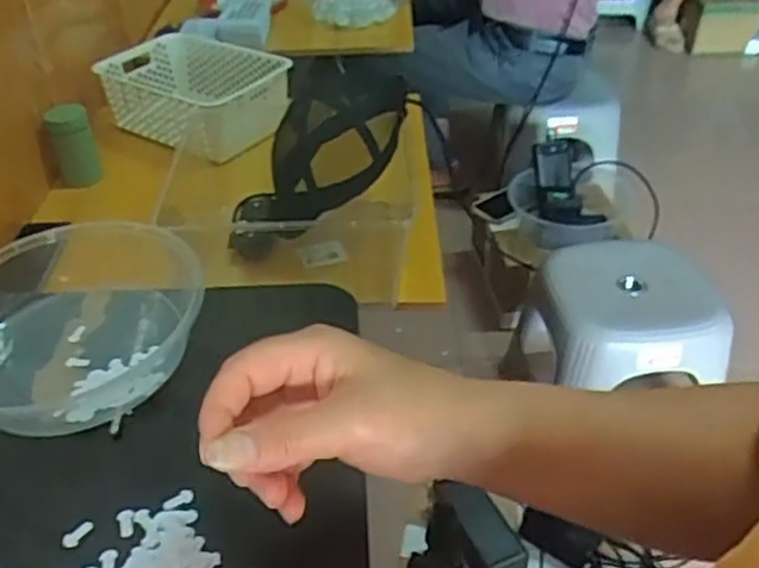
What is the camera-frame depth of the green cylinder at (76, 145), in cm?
119.5
